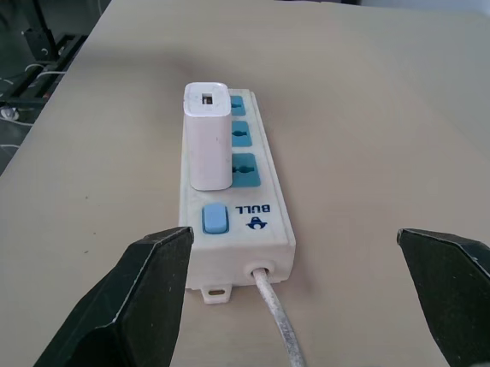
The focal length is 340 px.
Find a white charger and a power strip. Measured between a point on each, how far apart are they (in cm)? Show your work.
White charger: at (208, 106), depth ≈ 16.6 cm
Power strip: at (240, 222), depth ≈ 17.5 cm
Offset in the image plane ≈ 6.0 cm
Depth offset = 17.5 − 16.6 = 0.9 cm
Distance = √(offset in the image plane² + depth offset²) = √(6.0² + 0.9²) = 6.1 cm
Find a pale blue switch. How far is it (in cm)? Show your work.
Location: (214, 213)
Edges: (202, 218), (227, 218)
Span in the image = 227 − 202 = 25 px
Actual span ≈ 1.3 cm
Distance = focal length × actual span ÷ span in the image = 340 × 1.3 ÷ 25 = 17.7 cm
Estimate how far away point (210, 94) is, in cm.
17.5
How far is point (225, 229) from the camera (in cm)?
16.9
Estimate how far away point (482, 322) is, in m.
0.068
